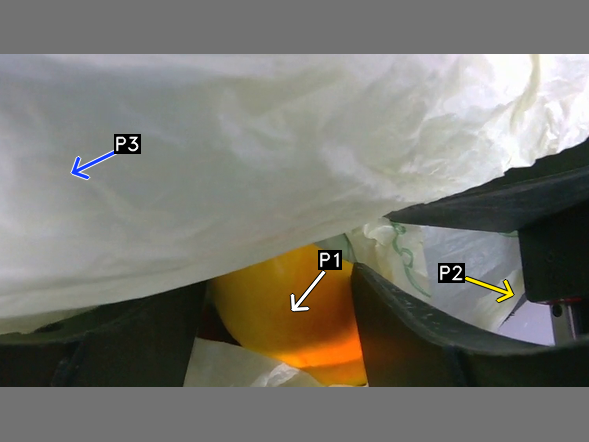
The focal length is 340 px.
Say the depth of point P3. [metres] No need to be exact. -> 0.08m
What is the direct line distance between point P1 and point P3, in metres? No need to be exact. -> 0.08m
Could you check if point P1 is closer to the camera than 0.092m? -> No
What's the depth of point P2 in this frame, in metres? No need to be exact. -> 0.30m
